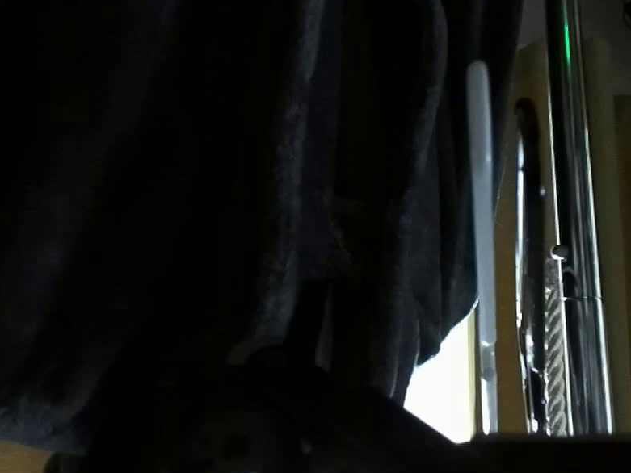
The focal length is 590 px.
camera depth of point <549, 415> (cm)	38.6
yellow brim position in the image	Not in view.
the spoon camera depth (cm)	Spoon not visible.
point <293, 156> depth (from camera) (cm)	23.9
